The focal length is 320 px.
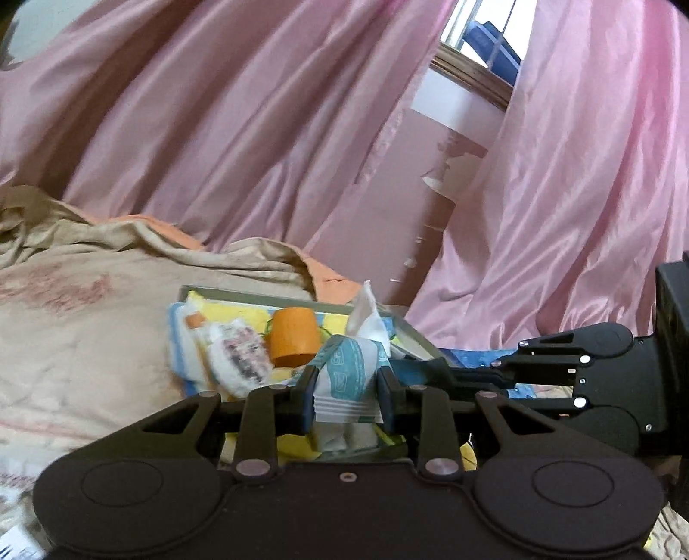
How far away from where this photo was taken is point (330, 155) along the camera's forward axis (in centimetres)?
50.2

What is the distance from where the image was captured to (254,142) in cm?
42.2

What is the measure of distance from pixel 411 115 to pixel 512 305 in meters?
0.460

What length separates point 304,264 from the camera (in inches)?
21.28

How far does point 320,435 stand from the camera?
23.1cm

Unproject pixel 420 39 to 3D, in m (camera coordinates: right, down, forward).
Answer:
(0.136, -0.483, 0.450)

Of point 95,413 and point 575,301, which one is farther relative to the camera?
point 575,301

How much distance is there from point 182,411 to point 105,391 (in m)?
0.201

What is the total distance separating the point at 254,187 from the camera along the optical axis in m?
0.509

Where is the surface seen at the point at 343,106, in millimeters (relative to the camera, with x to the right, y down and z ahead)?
(-7, -314, 464)

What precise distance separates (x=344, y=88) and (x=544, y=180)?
1.526 feet

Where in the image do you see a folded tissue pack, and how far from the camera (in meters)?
(348,379), 0.133 meters

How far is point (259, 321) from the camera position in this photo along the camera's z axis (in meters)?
0.400

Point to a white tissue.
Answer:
(366, 315)

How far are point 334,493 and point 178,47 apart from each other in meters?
0.498

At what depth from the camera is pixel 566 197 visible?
1.884ft

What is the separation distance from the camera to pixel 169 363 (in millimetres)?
270

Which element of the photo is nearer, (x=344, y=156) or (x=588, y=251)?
(x=344, y=156)

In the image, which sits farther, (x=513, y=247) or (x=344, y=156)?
(x=513, y=247)

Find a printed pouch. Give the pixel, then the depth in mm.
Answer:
[239,353], 223 mm

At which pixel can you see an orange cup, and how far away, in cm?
(295, 336), 26.1 cm
